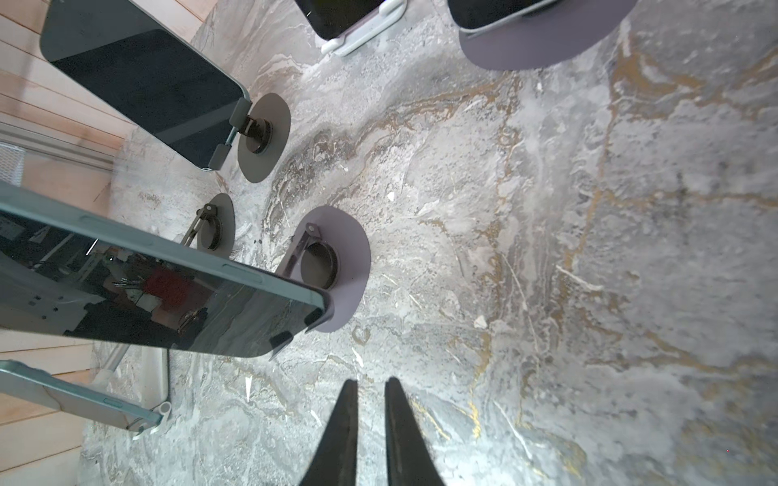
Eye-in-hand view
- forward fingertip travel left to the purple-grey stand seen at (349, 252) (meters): 0.10
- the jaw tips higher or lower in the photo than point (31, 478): higher
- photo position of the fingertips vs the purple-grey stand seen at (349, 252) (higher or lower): lower
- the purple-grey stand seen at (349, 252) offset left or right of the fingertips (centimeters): 1 to the left
